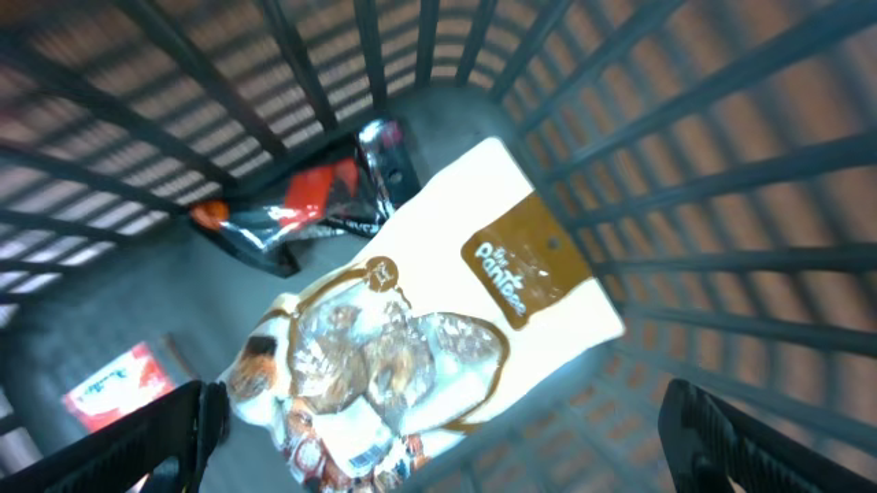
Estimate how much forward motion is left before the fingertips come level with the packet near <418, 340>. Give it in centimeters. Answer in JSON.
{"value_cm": 15}
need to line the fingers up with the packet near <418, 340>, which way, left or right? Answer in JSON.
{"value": "left"}
